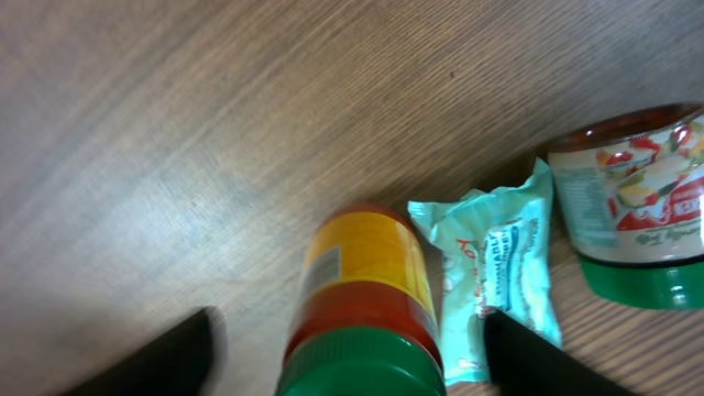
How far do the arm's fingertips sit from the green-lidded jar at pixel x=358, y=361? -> 1.1 centimetres
